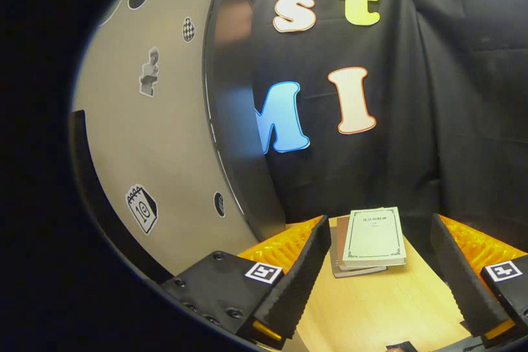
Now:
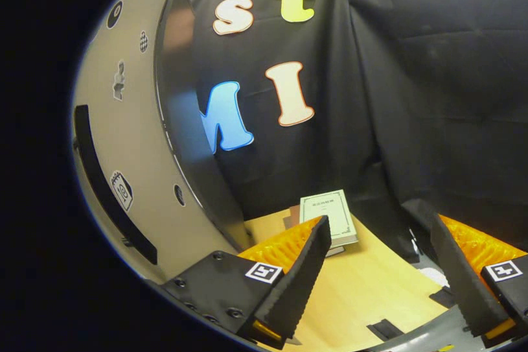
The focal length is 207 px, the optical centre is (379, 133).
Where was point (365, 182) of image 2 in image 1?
[417, 199]
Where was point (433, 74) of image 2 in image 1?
[505, 92]
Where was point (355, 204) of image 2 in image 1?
[404, 222]
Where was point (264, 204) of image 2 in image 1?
[310, 211]
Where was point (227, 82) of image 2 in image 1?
[287, 82]
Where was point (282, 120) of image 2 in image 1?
[342, 128]
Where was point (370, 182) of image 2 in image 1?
[423, 199]
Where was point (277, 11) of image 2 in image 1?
[341, 12]
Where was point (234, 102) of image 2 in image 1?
[293, 103]
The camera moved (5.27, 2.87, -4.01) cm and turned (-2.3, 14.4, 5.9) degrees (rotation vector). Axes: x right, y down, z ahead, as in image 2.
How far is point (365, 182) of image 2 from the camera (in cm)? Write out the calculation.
Same point in image 1: (417, 199)
Lens distortion: too large to triangulate
Depth by eye ≈ 105.0 cm
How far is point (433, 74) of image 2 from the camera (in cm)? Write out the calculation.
Same point in image 1: (505, 92)
Lens distortion: too large to triangulate
Depth by eye ≈ 76.3 cm
